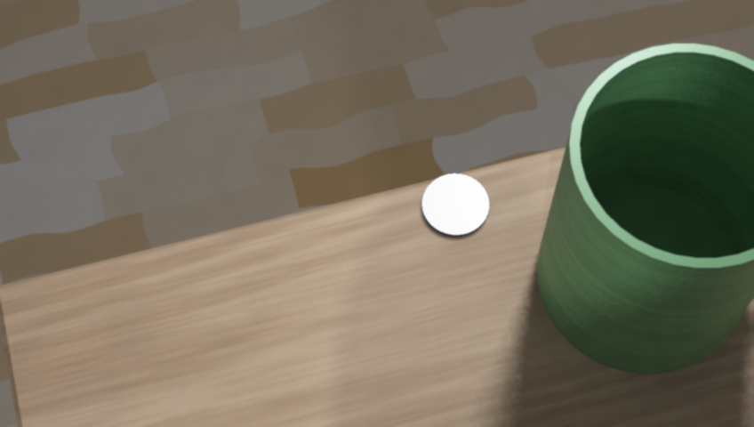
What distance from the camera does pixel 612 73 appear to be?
0.429 meters

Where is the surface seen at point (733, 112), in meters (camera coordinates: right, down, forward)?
(0.113, -0.032, 0.453)

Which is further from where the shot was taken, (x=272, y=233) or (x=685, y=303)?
(x=272, y=233)

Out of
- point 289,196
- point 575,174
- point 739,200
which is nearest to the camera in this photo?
point 575,174

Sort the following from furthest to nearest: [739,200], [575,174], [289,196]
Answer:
1. [289,196]
2. [739,200]
3. [575,174]

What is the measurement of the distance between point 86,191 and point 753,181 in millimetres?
1114

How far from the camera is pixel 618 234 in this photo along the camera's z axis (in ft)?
1.336

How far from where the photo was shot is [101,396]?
1.603 feet

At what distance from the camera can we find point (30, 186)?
4.924ft

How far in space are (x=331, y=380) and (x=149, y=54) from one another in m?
1.124

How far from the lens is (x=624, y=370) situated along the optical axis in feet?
1.610

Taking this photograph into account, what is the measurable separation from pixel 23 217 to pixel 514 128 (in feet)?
1.720

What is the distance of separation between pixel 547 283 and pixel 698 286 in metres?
0.079

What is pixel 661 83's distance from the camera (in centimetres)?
44.9

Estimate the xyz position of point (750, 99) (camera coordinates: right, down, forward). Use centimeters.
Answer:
(11.5, -3.5, 44.1)

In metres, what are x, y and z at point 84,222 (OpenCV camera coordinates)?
(-0.304, 0.010, 1.484)

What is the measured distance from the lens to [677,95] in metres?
0.456

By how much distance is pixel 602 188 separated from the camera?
51.4 cm

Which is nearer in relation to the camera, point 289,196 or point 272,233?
point 272,233

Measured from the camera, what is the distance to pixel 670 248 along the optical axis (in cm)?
50.6

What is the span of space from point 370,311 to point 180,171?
1030 millimetres

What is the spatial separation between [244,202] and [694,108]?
3.475 ft
